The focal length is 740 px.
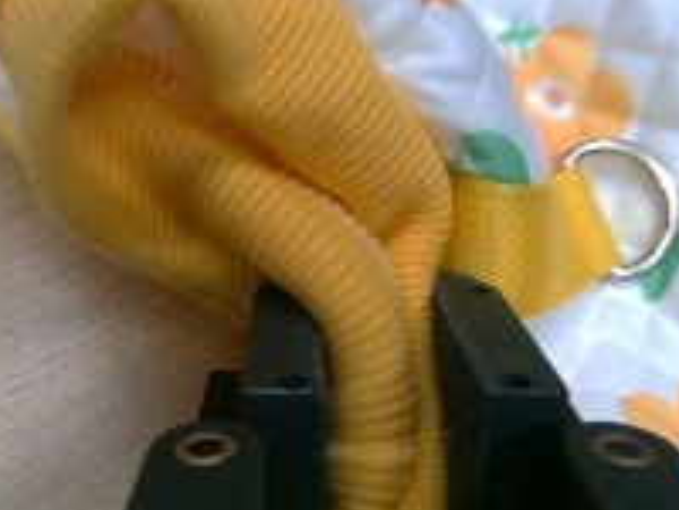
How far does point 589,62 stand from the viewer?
0.138 metres

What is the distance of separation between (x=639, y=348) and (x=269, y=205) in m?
0.059

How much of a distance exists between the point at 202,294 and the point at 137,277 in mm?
17

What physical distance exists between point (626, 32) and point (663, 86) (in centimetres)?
1.2

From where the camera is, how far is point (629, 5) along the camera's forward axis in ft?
0.441

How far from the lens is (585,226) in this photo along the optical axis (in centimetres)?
11.5

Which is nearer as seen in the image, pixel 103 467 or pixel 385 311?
pixel 385 311

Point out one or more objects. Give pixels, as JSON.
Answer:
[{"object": "metal ring", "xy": [633, 205]}]

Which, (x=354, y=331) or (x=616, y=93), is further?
(x=616, y=93)

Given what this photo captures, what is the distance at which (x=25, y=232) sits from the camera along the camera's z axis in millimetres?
126

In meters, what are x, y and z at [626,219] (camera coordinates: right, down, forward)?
(0.049, -0.006, 0.128)

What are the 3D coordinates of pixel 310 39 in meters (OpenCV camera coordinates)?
(-0.003, -0.023, 0.080)

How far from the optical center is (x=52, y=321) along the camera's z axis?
120 mm

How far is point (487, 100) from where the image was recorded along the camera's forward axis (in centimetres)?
9.7

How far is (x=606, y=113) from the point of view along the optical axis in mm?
137

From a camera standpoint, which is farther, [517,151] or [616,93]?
[616,93]

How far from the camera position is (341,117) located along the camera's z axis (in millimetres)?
83
